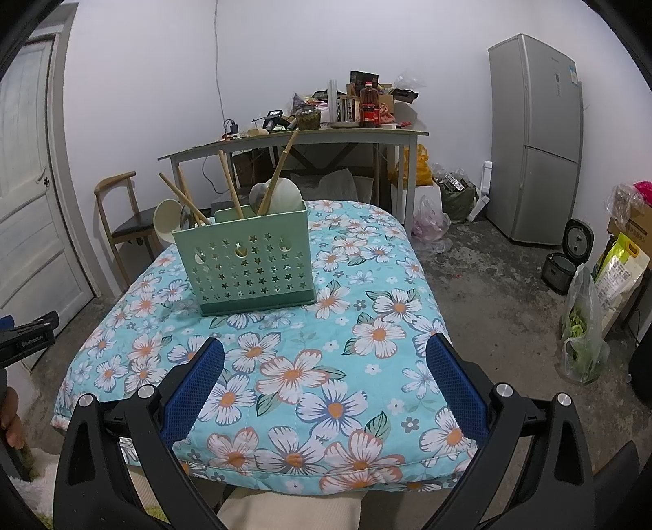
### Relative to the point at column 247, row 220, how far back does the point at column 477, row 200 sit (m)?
Estimated 1.48 m.

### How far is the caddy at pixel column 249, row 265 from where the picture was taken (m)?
About 0.33 m from the camera.

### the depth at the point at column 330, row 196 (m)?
The point at column 330, row 196 sits about 1.45 m away.

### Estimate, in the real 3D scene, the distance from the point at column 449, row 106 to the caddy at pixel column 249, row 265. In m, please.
About 2.22 m apart.

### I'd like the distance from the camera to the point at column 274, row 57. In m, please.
It's roughly 1.63 m from the lens.

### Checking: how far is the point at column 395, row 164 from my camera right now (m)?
Close to 1.76 m.

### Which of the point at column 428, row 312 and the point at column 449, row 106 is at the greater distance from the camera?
The point at column 449, row 106 is more distant.

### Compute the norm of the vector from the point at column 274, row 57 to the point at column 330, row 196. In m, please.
Around 1.57 m, point to point.

